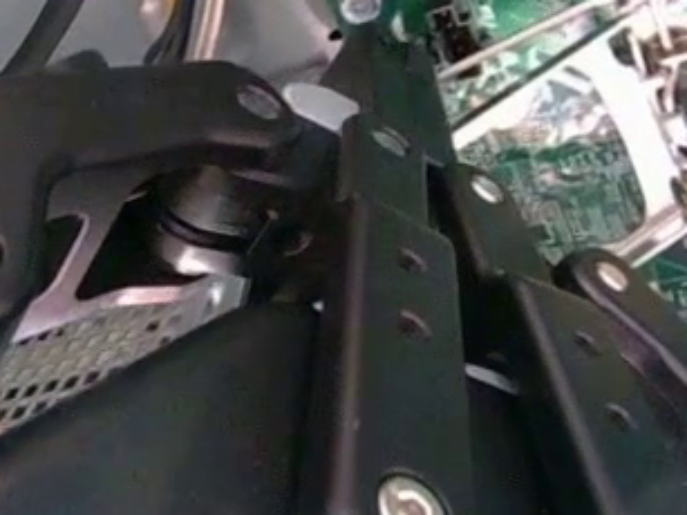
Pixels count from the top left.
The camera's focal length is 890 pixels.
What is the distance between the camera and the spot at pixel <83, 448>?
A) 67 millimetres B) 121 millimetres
A)
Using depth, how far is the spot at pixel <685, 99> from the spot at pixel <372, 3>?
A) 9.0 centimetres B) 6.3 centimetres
B)
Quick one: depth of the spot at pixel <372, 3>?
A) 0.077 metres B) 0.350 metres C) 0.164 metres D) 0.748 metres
C)
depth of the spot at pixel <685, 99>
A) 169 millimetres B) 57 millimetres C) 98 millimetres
A)
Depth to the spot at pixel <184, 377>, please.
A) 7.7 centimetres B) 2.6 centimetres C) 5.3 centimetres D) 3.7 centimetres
A)
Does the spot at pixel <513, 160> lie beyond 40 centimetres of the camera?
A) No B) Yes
A)
